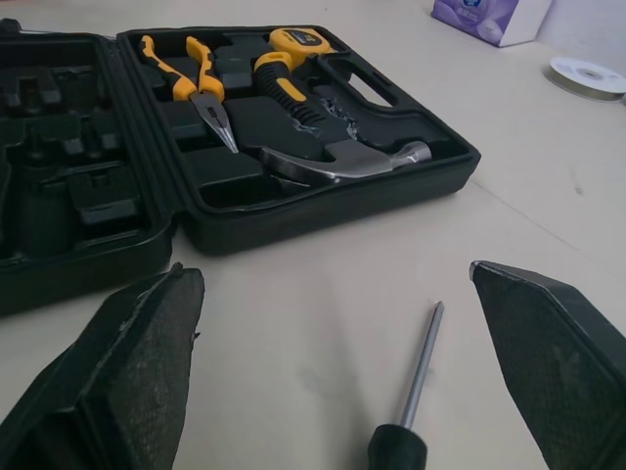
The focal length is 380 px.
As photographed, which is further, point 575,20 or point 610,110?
point 575,20

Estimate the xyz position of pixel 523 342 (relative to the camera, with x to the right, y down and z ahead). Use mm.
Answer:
(41, 21, 76)

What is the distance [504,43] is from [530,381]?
55.5 centimetres

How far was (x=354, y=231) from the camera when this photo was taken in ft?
0.722

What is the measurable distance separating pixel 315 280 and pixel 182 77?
6.81 inches

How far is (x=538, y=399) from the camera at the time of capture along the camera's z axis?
71 mm

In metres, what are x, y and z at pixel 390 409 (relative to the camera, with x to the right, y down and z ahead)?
(0.029, 0.068, 0.150)

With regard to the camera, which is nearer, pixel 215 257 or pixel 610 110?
pixel 215 257

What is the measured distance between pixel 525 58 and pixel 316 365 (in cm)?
50.6

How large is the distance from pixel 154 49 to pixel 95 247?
0.738ft

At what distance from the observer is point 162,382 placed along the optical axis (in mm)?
68

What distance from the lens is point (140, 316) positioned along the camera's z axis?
0.217ft

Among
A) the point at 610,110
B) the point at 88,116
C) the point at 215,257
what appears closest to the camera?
the point at 215,257

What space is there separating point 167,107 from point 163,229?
114 millimetres

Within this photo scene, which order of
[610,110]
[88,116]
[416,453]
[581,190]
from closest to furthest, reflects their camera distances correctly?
[416,453], [88,116], [581,190], [610,110]

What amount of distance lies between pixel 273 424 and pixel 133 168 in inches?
5.67

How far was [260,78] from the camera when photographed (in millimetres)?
288

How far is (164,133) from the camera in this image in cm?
21.7

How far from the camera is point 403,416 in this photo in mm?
148

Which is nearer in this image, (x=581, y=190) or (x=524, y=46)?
(x=581, y=190)

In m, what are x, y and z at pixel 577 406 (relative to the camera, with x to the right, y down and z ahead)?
(0.042, 0.028, 0.061)

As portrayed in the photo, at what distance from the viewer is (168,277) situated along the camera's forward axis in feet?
0.268

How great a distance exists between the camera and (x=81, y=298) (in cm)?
16.5
